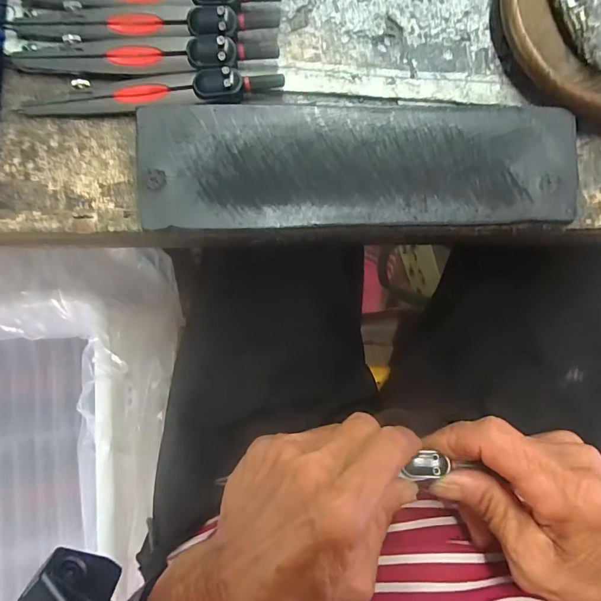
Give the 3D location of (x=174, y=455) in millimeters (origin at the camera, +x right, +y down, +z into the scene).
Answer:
(-95, 116, 317)

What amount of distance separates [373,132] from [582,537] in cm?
19.6

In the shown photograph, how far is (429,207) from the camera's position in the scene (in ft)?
0.68

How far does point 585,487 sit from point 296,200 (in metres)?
0.17

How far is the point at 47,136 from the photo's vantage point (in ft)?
0.68

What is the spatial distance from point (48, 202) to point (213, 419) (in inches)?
7.35

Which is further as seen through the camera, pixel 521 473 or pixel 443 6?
pixel 443 6

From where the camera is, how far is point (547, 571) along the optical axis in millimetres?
177

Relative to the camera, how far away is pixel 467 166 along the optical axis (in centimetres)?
21.0

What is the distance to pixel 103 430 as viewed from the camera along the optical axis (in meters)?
0.34

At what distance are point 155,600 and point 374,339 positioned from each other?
30.6cm

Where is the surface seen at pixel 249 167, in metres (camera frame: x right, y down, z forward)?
(-0.024, -0.064, 0.203)

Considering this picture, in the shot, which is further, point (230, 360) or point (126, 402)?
point (126, 402)

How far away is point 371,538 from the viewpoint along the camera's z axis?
185mm

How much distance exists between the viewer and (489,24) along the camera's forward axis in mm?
221

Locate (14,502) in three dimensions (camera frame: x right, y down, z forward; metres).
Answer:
(-0.356, 0.252, 0.526)

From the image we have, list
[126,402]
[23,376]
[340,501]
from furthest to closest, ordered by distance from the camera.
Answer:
[23,376] → [126,402] → [340,501]

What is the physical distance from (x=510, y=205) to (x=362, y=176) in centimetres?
7.5

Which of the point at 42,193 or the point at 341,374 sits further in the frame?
the point at 341,374

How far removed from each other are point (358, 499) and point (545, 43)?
0.781ft

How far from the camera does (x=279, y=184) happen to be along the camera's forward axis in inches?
7.98

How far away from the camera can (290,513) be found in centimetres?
16.9

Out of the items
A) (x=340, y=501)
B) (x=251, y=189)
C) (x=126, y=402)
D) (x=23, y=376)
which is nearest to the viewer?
(x=340, y=501)
